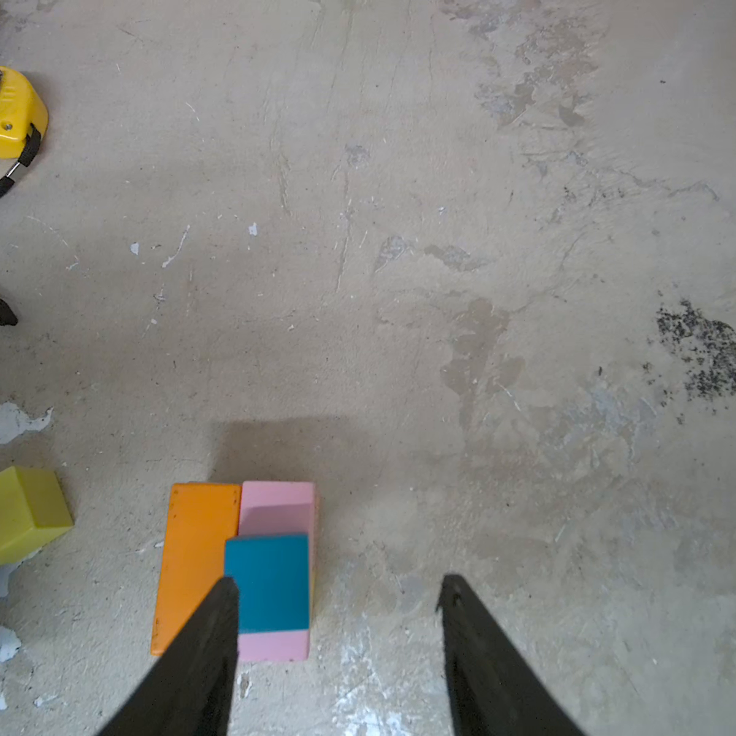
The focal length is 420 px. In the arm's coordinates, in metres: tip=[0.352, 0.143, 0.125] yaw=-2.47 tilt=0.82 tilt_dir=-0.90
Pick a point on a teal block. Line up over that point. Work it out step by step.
Teal block: pixel (268, 563)
Going straight down, the gripper lands at: (333, 562)
Error right in the image ≈ -0.023 m
Error up in the image ≈ 0.004 m
Image right, in the arm's axes = (cos(yaw), sin(yaw)) = (cos(-2.47), sin(-2.47)) = (-0.783, -0.622)
Image up, in the arm's axes = (-sin(yaw), cos(yaw)) = (0.622, -0.783)
Move = error right × image right + error up × image up = -0.023 × (-0.783, -0.622) + 0.004 × (0.622, -0.783) = (0.020, 0.011) m
Goal = tip + move = (0.352, 0.143) + (0.020, 0.011) = (0.372, 0.154) m
Distance to move = √(0.020² + 0.011²) = 0.023 m
Lined up before the move (within 0.02 m)? 0.023 ≥ 0.02, so no
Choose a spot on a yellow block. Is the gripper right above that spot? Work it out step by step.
Yellow block: pixel (10, 514)
Going straight down, the gripper lands at: (333, 562)
Error right in the image ≈ -0.138 m
Error up in the image ≈ 0.020 m
Image right, in the arm's axes = (cos(yaw), sin(yaw)) = (cos(-2.47), sin(-2.47)) = (-0.783, -0.622)
Image up, in the arm's axes = (-sin(yaw), cos(yaw)) = (0.622, -0.783)
Move = error right × image right + error up × image up = -0.138 × (-0.783, -0.622) + 0.020 × (0.622, -0.783) = (0.120, 0.070) m
Goal = tip + move = (0.352, 0.143) + (0.120, 0.070) = (0.472, 0.213) m
Distance to move = √(0.120² + 0.070²) = 0.139 m
Lined up (within 0.02 m)? 0.139 ≥ 0.02, so no
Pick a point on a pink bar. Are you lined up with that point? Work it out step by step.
Pink bar: pixel (276, 645)
Going straight down, the gripper lands at: (333, 562)
Error right in the image ≈ -0.021 m
Error up in the image ≈ -0.023 m
Image right, in the arm's axes = (cos(yaw), sin(yaw)) = (cos(-2.47), sin(-2.47)) = (-0.783, -0.622)
Image up, in the arm's axes = (-sin(yaw), cos(yaw)) = (0.622, -0.783)
Move = error right × image right + error up × image up = -0.021 × (-0.783, -0.622) + (-0.023) × (0.622, -0.783) = (0.002, 0.031) m
Goal = tip + move = (0.352, 0.143) + (0.002, 0.031) = (0.354, 0.174) m
Distance to move = √(0.002² + 0.031²) = 0.031 m
Lined up (within 0.02 m)? 0.031 ≥ 0.02, so no
